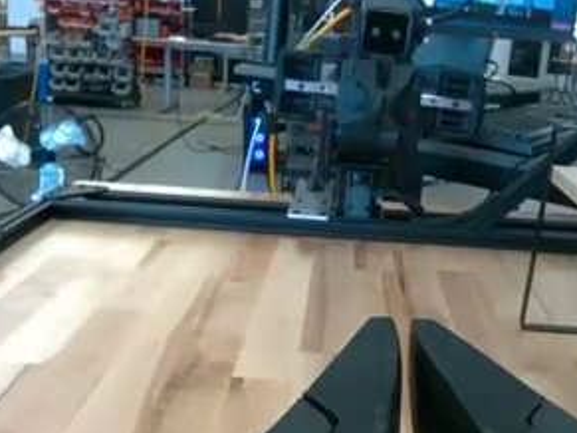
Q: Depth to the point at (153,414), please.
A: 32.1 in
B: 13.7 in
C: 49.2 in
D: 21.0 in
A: B
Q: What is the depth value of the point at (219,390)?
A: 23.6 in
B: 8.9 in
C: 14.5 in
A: C
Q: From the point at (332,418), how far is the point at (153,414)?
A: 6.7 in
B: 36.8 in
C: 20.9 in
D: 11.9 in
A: D
